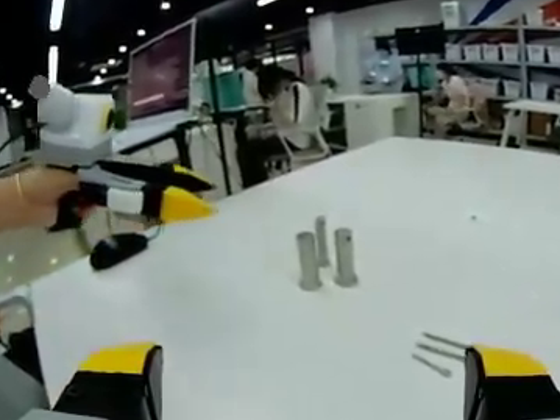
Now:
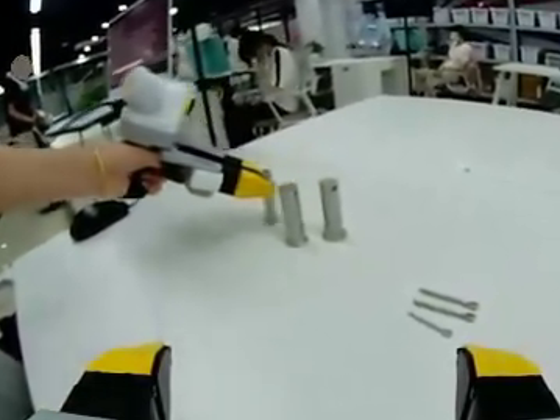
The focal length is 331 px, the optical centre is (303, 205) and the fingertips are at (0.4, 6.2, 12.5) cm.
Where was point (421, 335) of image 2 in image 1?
[423, 376]
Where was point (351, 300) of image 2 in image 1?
[360, 342]
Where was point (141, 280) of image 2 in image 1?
[160, 313]
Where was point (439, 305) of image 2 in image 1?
[441, 347]
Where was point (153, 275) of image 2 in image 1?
[172, 309]
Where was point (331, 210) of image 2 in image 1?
[344, 257]
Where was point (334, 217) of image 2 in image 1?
[347, 264]
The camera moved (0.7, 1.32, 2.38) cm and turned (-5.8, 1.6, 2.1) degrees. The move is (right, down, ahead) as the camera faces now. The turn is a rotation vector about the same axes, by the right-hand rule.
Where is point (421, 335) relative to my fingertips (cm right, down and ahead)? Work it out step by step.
Match in image 1: (423, 376)
Lens distortion: too large to triangulate
Depth ≈ 21.5 cm
Right of the camera ≈ 8.5 cm
Down from the camera ≈ 9.4 cm
From the fingertips = (right, down, depth) - fingertips = (8.5, 9.4, 21.5) - (0.4, 6.2, 12.5) = (8.1, 3.2, 9.0) cm
Is that point where the fingertips would close? no
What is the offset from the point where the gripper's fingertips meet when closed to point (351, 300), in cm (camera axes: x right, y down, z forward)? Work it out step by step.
Match in image 1: (360, 342)
Lens distortion: small
With the camera's turn undone = (360, 342) rotated by (5.8, -1.6, -2.1) degrees = (353, 302)
Parallax in x = 353 - 351 = 2 px, too small to triangulate
Depth ≈ 26.1 cm
Right of the camera ≈ 4.0 cm
Down from the camera ≈ 7.8 cm
From the fingertips = (right, down, depth) - fingertips = (4.0, 7.8, 26.1) - (0.4, 6.2, 12.5) = (3.6, 1.6, 13.6) cm
Is that point where the fingertips would close? no
